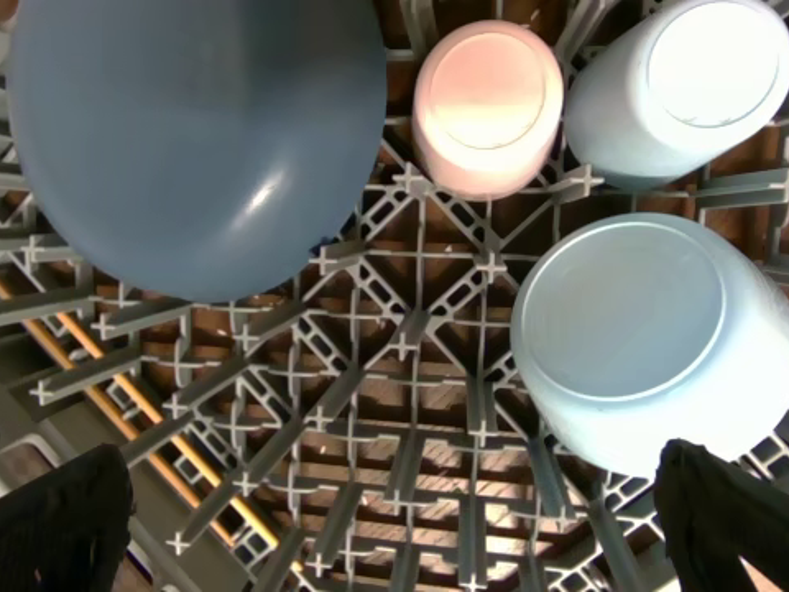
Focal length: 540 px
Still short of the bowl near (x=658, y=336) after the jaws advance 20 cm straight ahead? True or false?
False.

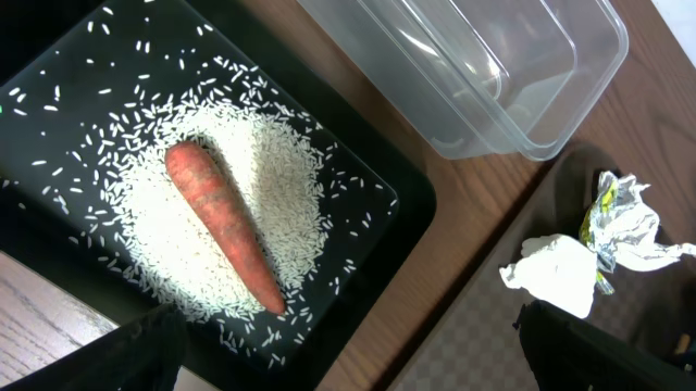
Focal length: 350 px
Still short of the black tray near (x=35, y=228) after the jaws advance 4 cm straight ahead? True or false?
True.

